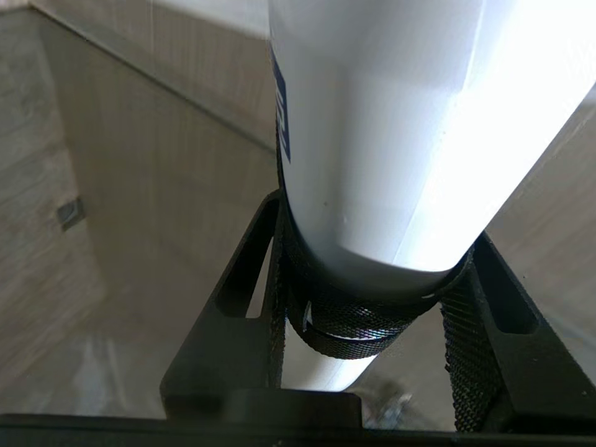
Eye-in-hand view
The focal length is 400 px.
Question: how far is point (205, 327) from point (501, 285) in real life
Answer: It comes to 0.067 m.

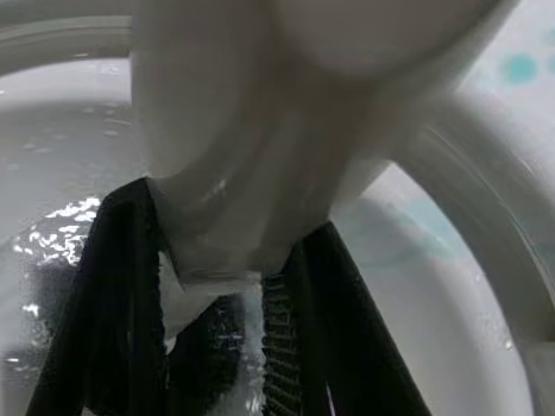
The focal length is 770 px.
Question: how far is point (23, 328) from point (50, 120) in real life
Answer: It comes to 0.118 m.

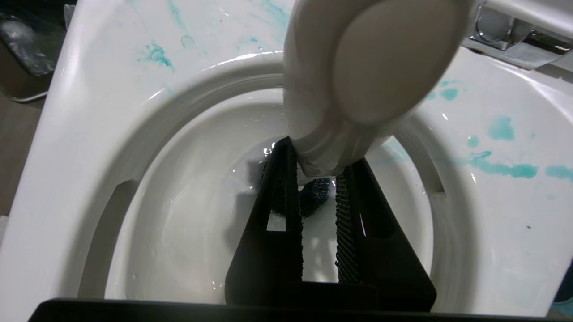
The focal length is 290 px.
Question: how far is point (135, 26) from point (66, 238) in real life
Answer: It comes to 0.152 m.

